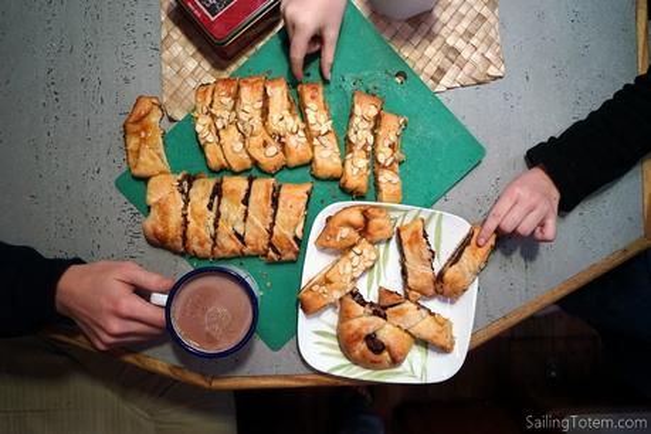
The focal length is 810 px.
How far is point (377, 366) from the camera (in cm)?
90.4
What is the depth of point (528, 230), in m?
0.916
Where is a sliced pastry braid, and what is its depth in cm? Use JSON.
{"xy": [369, 335], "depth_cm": 89.9}
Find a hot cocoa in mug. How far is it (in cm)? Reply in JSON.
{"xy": [210, 311], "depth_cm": 87.0}
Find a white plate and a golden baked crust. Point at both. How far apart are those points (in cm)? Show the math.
White plate: at (390, 278), depth ≈ 93.9 cm
Golden baked crust: at (359, 142), depth ≈ 94.0 cm
Offset in the image plane ≈ 16.3 cm
Depth offset = 94.0 - 93.9 = 0.1 cm
Distance = sqrt(offset in the image plane^2 + depth offset^2) = sqrt(16.3^2 + 0.1^2) = 16.3 cm
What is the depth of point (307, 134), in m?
0.950
